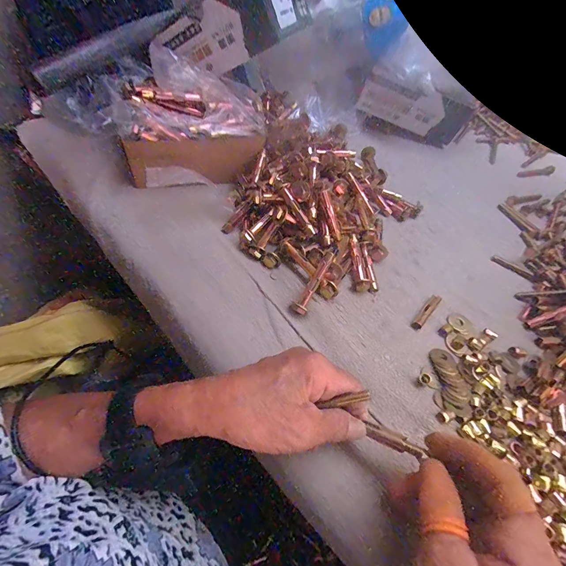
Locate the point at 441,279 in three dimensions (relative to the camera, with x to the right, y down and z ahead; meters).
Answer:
(0.180, -0.004, 0.351)

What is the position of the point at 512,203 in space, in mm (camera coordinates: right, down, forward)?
(321, -111, 432)

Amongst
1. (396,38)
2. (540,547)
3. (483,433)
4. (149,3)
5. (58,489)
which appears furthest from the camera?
(396,38)

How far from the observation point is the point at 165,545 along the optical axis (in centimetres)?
24.6

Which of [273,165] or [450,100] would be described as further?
[450,100]

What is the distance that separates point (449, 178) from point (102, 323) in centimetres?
54.8

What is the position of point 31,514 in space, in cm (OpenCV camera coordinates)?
(-15.6, 14.3, 19.1)

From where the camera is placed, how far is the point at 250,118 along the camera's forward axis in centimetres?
34.5

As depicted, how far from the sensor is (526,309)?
33.2 cm

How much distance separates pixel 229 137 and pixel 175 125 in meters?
0.059

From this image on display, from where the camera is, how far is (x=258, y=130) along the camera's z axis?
0.350 metres

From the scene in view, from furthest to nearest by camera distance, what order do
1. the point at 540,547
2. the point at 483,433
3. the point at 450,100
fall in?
1. the point at 450,100
2. the point at 483,433
3. the point at 540,547

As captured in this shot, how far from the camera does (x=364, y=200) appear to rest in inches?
14.50

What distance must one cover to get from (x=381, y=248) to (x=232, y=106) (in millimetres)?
226

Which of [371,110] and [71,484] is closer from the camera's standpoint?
[71,484]

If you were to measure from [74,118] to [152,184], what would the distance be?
9.3 cm

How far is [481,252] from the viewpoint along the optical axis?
1.239 feet

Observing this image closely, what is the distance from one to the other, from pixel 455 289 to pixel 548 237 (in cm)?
15.8

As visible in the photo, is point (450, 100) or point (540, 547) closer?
point (540, 547)

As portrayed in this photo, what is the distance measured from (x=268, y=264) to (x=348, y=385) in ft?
0.497

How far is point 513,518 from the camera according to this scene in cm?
15.0

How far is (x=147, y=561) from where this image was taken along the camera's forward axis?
0.207 m

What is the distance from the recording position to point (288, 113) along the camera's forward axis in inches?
15.95
